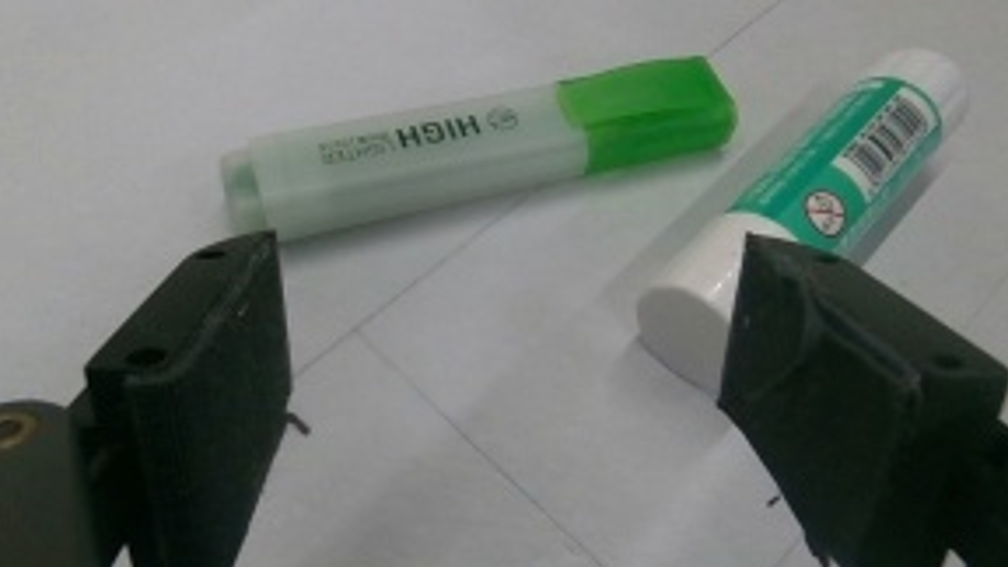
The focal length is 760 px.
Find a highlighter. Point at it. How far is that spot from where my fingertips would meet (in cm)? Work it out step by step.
Where the fingertips would meet: pixel (491, 327), depth ≈ 10.8 cm
Highlighter: pixel (470, 148), depth ≈ 17.0 cm
Forward = object depth - fingertip depth = 17.0 - 10.8 = 6.2 cm
Right of the fingertips ≈ -0.2 cm
Down from the fingertips ≈ -4.3 cm
Distance = sqrt(forward^2 + right^2 + down^2) = sqrt(6.2^2 + (-0.2)^2 + (-4.3)^2) = 7.5 cm
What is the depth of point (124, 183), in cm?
17.8
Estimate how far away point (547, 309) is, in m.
0.166
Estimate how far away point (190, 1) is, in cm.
21.0
